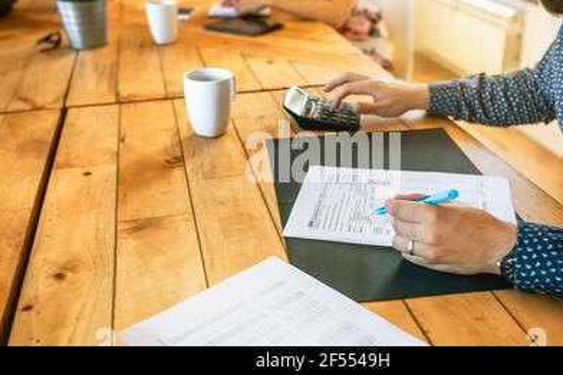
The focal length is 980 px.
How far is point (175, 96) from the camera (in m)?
1.506
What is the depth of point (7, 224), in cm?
109.1
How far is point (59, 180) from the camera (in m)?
1.200
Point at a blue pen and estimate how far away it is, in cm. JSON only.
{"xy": [427, 200], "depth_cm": 103.6}
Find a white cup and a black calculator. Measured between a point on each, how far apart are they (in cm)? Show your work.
White cup: at (210, 99), depth ≈ 128.8 cm
Black calculator: at (319, 112), depth ≈ 134.4 cm
Offset in the image plane ≈ 14.4 cm
Depth offset = 134.4 − 128.8 = 5.6 cm
Distance = √(offset in the image plane² + depth offset²) = √(14.4² + 5.6²) = 15.5 cm
